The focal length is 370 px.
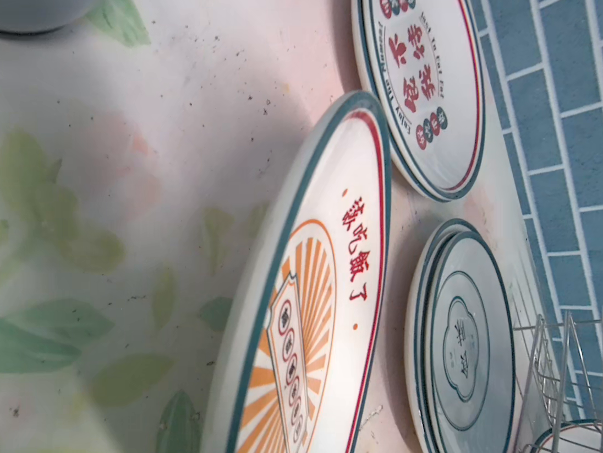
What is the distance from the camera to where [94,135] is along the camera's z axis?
0.128m

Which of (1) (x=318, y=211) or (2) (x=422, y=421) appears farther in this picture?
(2) (x=422, y=421)

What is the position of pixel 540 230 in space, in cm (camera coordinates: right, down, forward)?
(33.0, 1.1, 66.1)

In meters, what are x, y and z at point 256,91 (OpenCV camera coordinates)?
(-0.027, -0.067, 0.207)

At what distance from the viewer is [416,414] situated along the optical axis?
0.841 feet

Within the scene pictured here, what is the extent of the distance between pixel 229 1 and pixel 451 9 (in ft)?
0.842

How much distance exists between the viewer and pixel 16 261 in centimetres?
10.1

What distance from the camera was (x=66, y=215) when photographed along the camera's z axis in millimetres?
115

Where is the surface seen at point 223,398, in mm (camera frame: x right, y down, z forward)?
(-14, 29, 63)

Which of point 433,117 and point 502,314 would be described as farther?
point 502,314

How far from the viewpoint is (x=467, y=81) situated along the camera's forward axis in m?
0.404

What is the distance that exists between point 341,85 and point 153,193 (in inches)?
6.79

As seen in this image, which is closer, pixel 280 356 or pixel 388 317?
pixel 280 356

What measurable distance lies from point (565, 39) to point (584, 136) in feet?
0.372

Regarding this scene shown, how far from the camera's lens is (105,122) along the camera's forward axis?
0.435 feet

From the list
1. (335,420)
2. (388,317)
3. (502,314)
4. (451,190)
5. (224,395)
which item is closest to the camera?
(224,395)

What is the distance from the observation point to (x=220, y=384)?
0.208 feet

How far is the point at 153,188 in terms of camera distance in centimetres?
14.6

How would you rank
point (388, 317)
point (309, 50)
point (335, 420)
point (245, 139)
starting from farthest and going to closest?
point (388, 317)
point (309, 50)
point (335, 420)
point (245, 139)

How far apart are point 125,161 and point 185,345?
0.247 ft

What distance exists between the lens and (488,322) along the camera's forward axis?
39.1 cm

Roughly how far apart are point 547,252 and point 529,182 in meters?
0.111

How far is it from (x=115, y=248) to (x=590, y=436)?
0.572 m
